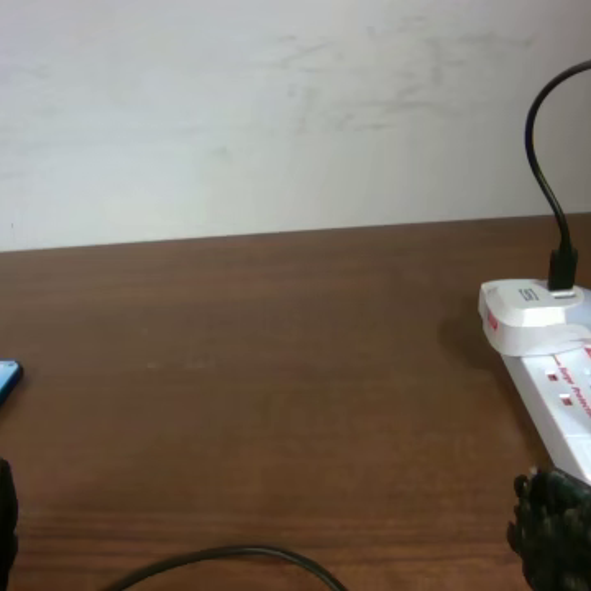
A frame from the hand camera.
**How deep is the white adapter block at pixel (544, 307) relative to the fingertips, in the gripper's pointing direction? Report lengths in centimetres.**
Approximately 23.6 centimeters.

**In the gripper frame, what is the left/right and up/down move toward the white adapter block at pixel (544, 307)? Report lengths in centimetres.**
Right by 17.2 centimeters and down by 7.9 centimeters.

